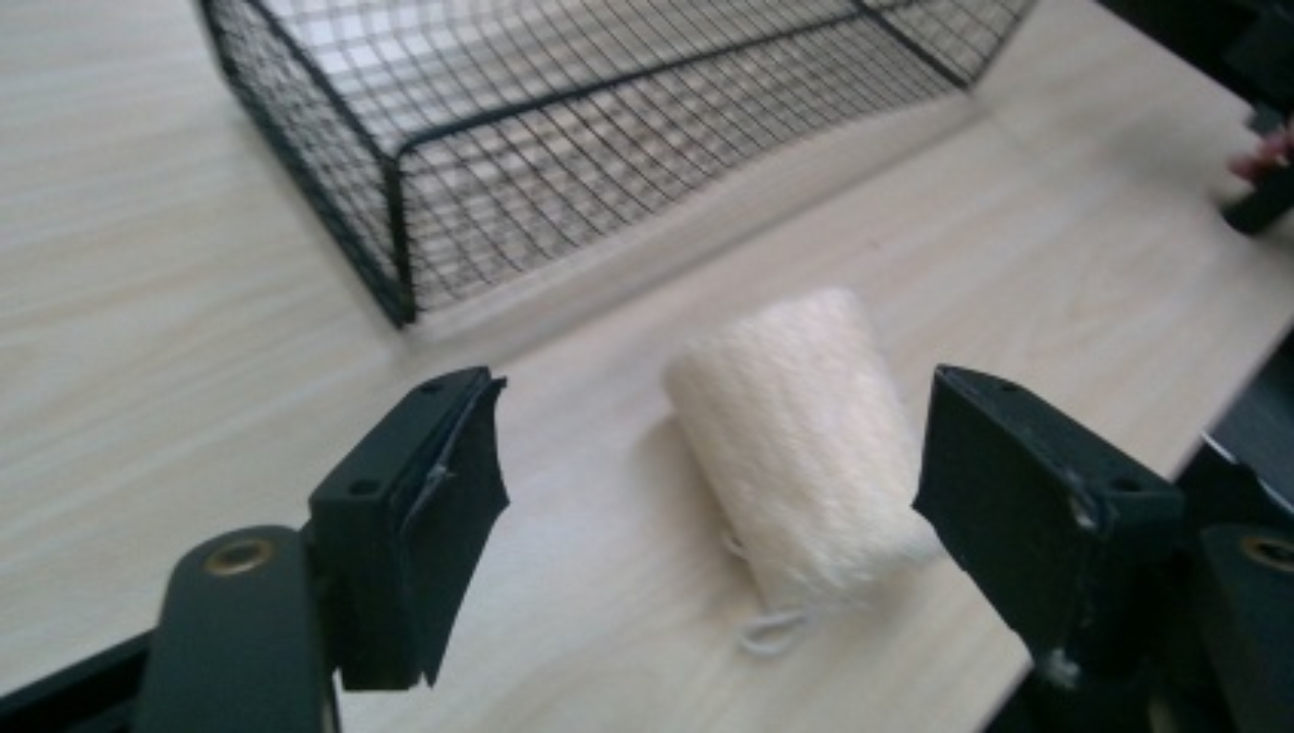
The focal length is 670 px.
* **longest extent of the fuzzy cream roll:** 7.7 centimeters
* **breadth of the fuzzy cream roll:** 5.3 centimeters
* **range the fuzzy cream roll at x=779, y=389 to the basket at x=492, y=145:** 17.9 centimeters
